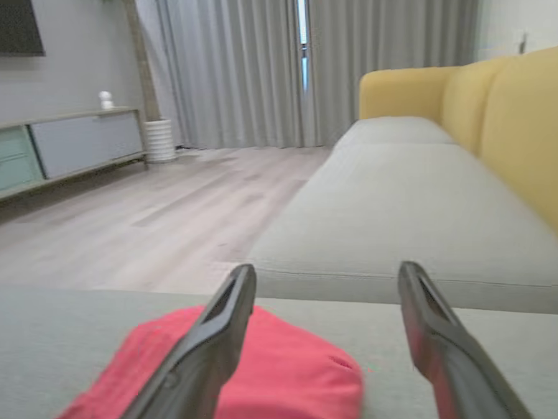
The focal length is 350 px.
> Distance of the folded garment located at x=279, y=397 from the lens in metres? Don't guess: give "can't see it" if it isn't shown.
0.20 meters
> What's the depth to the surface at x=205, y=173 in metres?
2.84 meters
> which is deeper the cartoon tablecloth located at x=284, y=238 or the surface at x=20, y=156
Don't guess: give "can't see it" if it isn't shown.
can't see it
